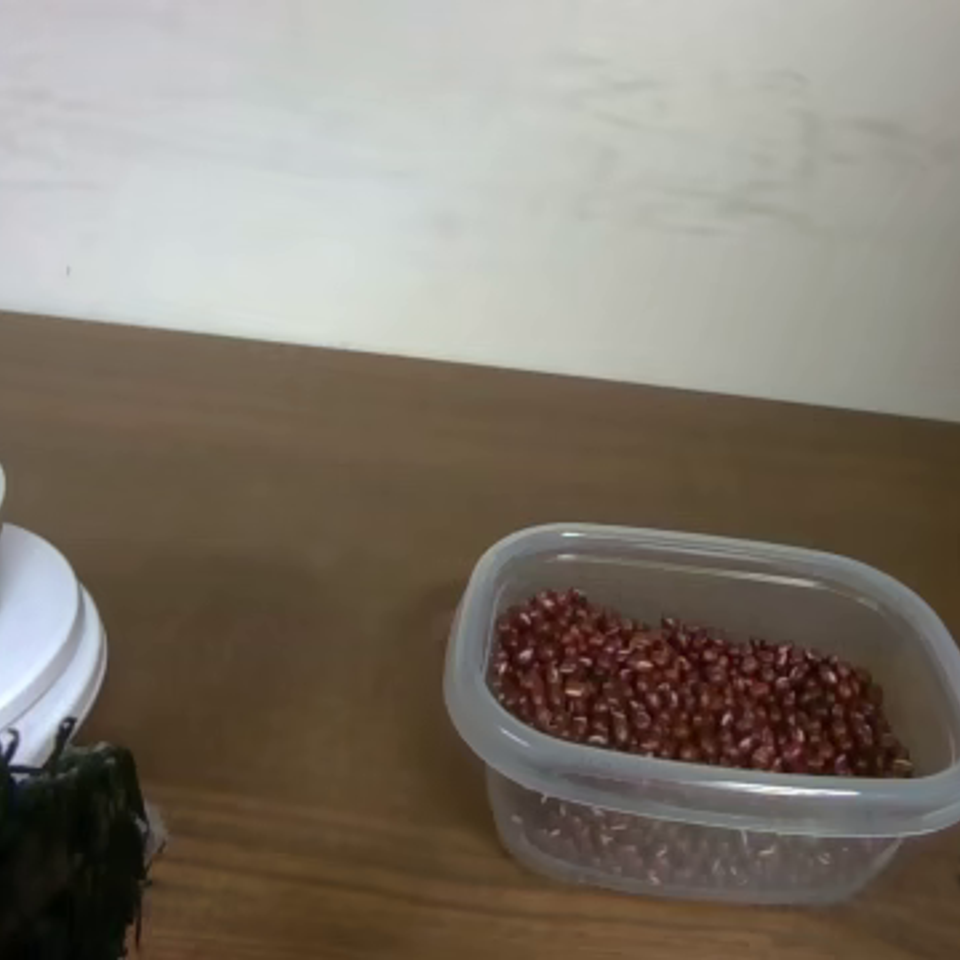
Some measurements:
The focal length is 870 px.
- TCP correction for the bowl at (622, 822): right 0.5 in and down 4.6 in
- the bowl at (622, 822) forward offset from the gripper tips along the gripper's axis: 4.3 in
